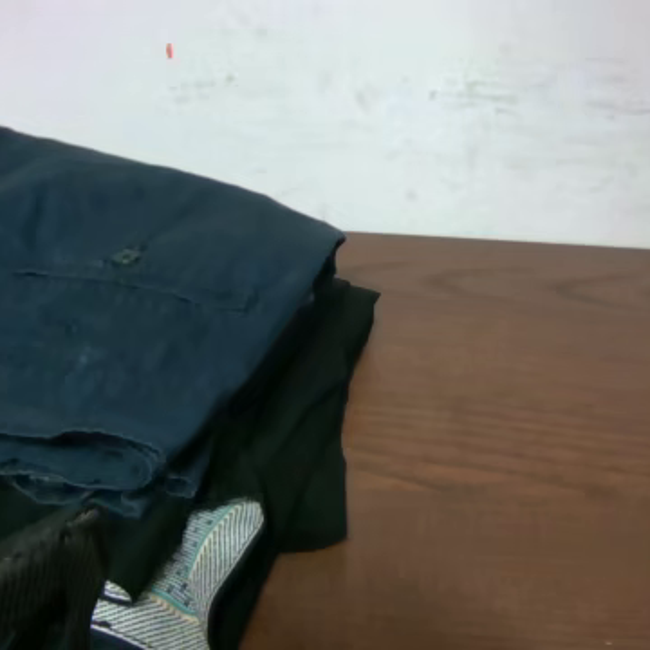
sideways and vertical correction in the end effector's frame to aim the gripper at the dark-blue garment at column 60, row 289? You'd move 6.0 in to the left and 1.3 in down.
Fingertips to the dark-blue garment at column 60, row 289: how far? 9.4 in away.
